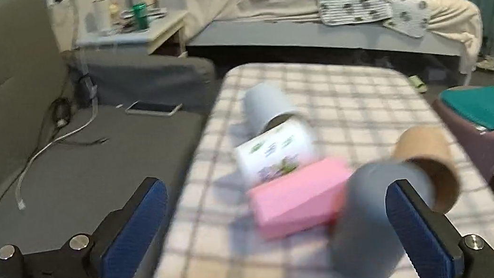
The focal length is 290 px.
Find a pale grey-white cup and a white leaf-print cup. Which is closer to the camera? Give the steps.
Pale grey-white cup: at (268, 104), depth ≈ 36.8 cm
White leaf-print cup: at (275, 154), depth ≈ 30.2 cm
Depths: 30.2 < 36.8
Closer to the camera: white leaf-print cup
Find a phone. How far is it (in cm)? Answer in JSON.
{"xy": [154, 107], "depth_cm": 86.9}
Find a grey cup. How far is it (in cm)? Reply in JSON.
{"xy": [369, 222], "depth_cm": 18.2}
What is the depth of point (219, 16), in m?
1.49
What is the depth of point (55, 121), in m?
0.70
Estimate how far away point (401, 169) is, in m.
0.21
